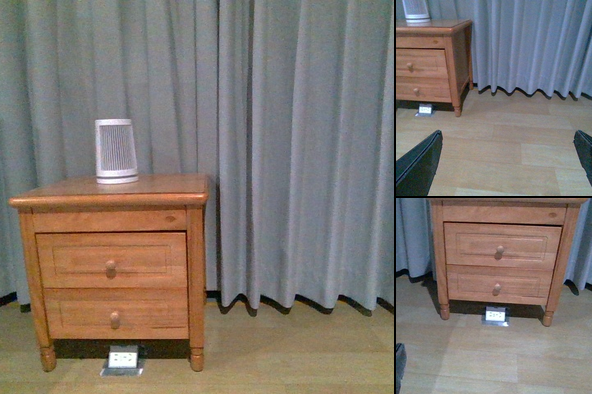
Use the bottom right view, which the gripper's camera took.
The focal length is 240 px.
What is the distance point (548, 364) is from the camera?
2.577 feet

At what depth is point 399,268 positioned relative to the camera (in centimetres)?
122.0

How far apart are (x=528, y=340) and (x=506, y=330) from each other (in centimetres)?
9.8

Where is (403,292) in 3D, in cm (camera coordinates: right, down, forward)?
(-44.7, -1.6, 115.1)

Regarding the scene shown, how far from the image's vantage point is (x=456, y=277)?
0.861 m

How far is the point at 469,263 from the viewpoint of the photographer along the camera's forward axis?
829 mm

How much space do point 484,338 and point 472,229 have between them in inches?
15.40

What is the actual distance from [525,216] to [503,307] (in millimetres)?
404

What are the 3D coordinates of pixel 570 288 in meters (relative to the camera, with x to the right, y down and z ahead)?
(0.393, -0.037, 1.249)

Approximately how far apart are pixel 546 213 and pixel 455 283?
389 mm

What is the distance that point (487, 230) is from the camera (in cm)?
76.7

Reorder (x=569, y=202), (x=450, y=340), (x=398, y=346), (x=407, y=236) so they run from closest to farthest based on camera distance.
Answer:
1. (x=398, y=346)
2. (x=569, y=202)
3. (x=450, y=340)
4. (x=407, y=236)

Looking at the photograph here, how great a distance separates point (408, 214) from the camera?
1.025 metres

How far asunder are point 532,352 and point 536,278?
256mm

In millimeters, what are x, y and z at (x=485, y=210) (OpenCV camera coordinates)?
(-27, -260, 726)

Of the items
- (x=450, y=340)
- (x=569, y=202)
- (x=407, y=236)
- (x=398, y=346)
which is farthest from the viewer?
(x=407, y=236)

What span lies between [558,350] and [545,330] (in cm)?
11.1

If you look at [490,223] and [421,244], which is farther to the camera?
[421,244]

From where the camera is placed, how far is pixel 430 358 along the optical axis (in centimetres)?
77.9

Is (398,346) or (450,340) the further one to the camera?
(450,340)

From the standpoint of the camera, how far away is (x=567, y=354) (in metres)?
0.828

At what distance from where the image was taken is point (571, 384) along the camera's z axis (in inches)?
28.29
